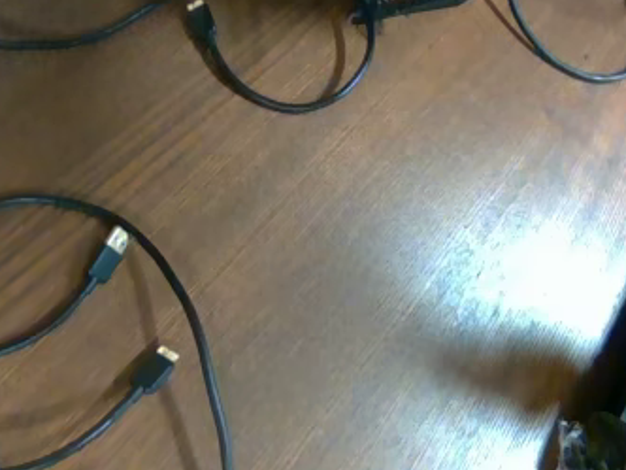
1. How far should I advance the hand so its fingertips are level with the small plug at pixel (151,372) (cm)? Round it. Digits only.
20
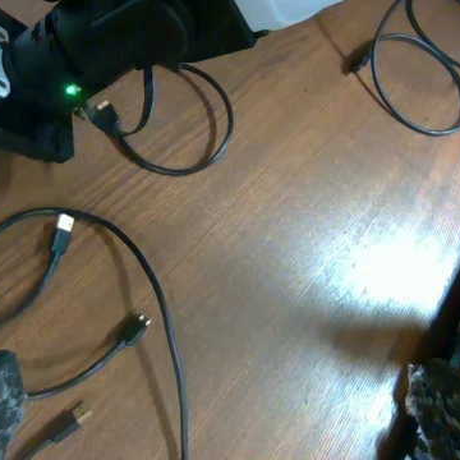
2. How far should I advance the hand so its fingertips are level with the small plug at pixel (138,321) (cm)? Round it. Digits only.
20
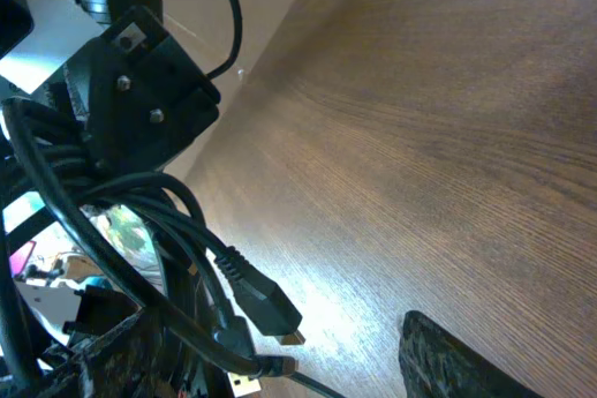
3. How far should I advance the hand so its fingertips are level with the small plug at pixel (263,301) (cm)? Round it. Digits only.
4
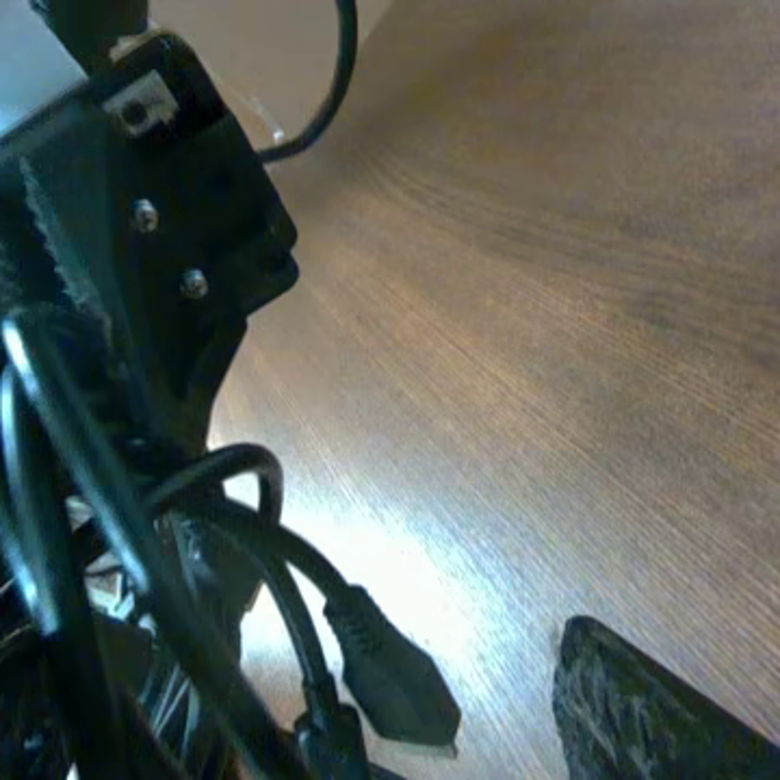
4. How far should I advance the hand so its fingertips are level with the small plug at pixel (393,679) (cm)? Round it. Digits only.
4
